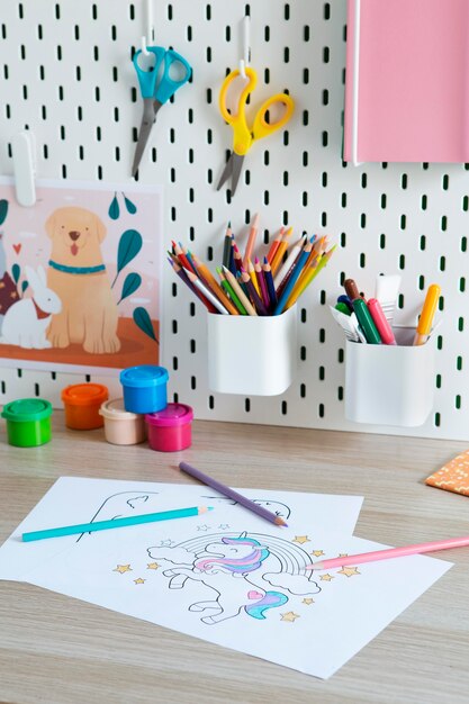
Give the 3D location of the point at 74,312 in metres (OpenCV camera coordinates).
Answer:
(-0.20, -0.05, 1.24)

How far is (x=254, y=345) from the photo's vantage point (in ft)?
3.56

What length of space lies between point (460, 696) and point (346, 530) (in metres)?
0.25

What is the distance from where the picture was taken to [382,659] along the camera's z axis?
2.41 ft

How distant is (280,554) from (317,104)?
0.50m

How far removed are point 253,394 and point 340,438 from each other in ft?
0.42

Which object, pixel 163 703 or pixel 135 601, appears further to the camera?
pixel 135 601

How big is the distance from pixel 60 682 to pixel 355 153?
2.00ft

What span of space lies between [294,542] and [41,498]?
0.88 ft

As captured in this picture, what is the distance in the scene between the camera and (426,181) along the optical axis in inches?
42.8

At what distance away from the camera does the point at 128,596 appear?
82cm

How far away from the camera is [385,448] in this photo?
113cm

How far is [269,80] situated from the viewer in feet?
3.63

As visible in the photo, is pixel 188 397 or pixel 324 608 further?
pixel 188 397

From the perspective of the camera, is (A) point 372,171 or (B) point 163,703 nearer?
(B) point 163,703

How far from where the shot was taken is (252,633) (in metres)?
0.77

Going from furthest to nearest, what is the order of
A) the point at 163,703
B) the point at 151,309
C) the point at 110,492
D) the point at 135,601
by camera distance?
the point at 151,309 > the point at 110,492 > the point at 135,601 > the point at 163,703

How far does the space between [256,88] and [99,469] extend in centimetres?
45

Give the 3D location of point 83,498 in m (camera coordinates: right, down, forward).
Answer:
(-0.15, 0.15, 1.00)

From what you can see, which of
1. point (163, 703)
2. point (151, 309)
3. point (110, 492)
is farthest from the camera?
point (151, 309)

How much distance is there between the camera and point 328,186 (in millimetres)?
1119

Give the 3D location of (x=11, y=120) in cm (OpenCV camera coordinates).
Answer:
(-27, -28, 121)

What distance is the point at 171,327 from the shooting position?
121 centimetres
